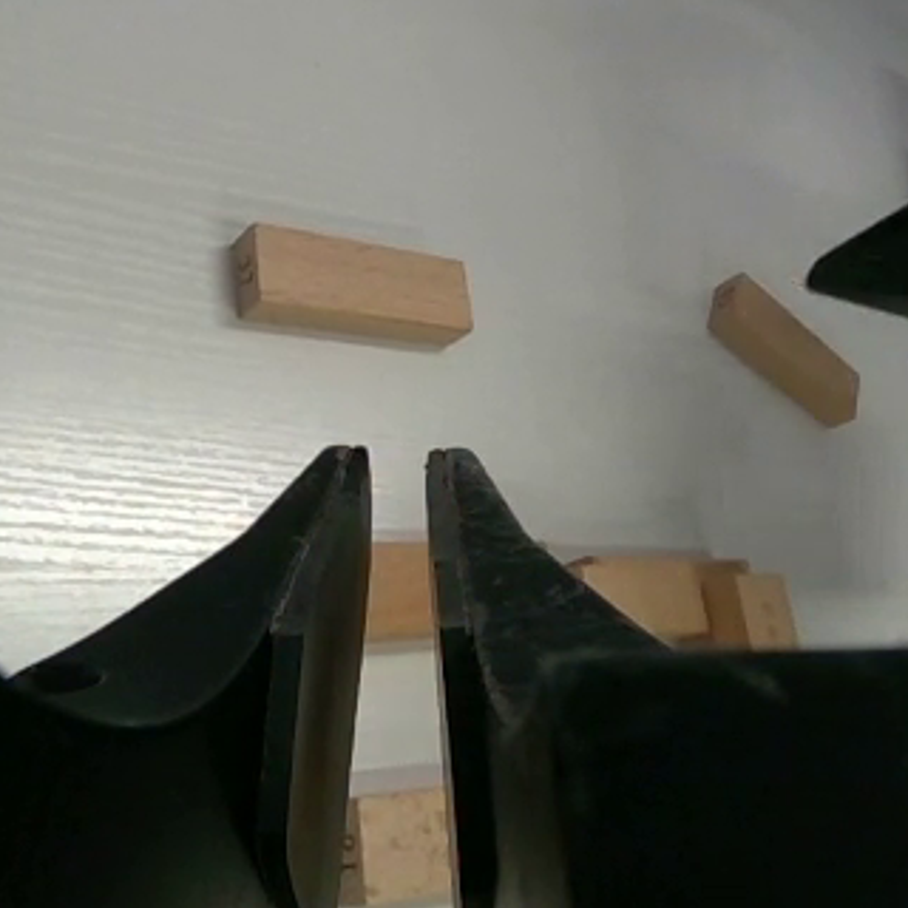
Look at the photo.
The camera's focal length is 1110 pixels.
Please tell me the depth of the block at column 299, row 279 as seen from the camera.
31.8 cm
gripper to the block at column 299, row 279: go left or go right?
left
